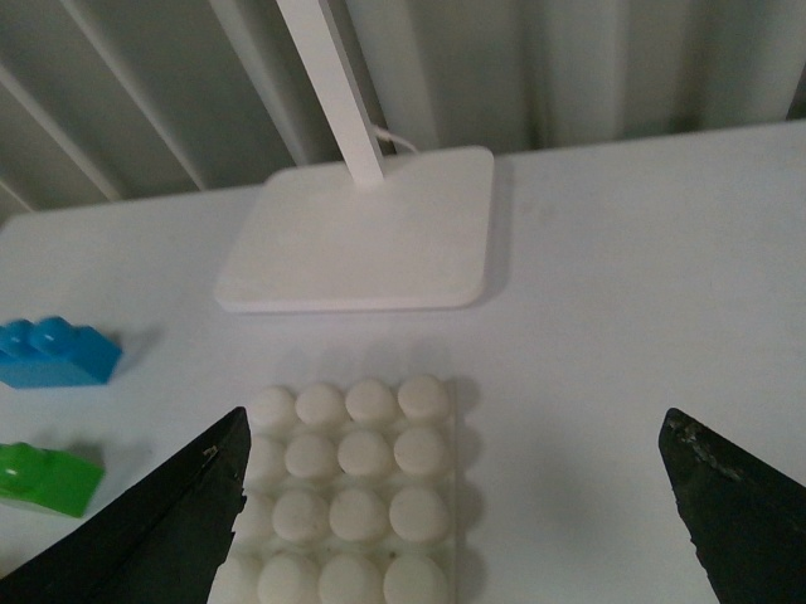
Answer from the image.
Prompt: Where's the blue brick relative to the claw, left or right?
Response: left

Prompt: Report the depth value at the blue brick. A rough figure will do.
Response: 36 cm

